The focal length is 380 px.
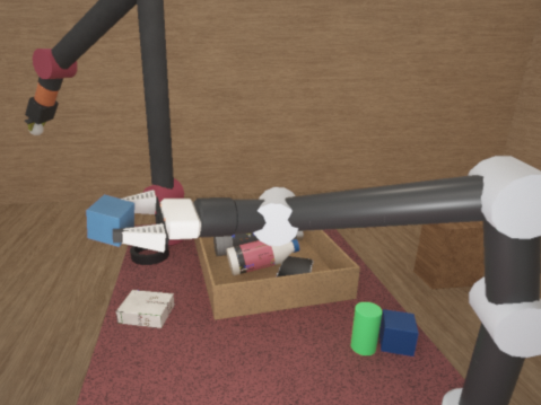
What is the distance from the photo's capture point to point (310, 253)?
0.98m

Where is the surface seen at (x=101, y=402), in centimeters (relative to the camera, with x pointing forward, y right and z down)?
(53.3, -25.3, 29.9)

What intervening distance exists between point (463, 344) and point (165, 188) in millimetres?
1656

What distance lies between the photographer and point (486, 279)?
449 millimetres

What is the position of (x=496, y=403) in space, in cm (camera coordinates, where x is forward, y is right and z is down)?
(47.7, 27.1, 24.4)

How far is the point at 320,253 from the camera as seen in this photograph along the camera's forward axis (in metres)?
0.96

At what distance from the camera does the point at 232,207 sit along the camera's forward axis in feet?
1.67

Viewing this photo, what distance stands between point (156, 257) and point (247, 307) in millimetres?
303

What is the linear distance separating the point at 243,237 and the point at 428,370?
1.597 feet

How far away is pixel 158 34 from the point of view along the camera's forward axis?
839 millimetres

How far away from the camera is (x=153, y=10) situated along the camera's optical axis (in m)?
0.82

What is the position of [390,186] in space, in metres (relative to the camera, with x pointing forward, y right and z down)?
(0.465, 0.140, -0.018)

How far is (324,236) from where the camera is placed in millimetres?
921

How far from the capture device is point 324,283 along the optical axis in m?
0.77

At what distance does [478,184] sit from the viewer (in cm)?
40.8
